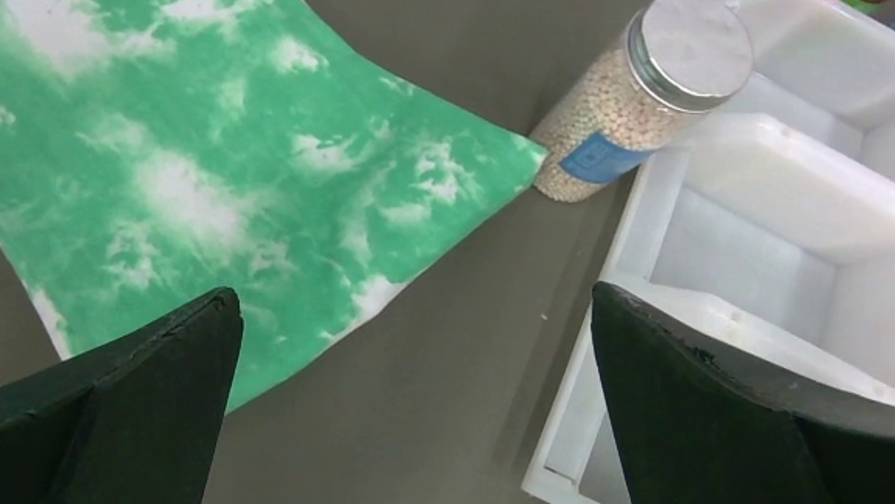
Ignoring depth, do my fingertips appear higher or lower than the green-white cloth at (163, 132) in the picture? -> lower
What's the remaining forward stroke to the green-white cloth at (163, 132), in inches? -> 6.7
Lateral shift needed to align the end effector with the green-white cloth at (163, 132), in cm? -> 13.9 left
